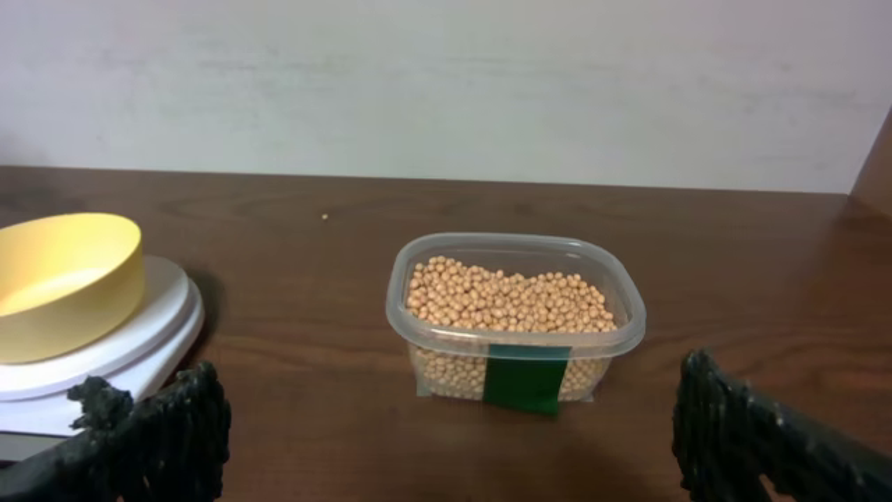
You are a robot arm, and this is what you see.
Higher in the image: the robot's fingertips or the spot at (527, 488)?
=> the robot's fingertips
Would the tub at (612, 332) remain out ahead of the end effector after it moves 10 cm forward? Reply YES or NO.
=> YES
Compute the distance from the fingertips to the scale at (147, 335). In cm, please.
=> 28.1
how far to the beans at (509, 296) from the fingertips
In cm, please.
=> 22.1
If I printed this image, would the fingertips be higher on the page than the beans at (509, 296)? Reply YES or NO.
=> NO
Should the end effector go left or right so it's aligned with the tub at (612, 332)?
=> right
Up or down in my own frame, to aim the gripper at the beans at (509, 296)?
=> down
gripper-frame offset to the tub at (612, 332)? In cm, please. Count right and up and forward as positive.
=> (9.7, -8.0, 14.4)
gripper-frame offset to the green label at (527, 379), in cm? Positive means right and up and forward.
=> (5.1, -11.4, 14.4)
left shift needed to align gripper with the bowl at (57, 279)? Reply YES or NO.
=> YES
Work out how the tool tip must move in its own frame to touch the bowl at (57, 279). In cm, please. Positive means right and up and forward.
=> (-27.9, -8.4, 21.2)
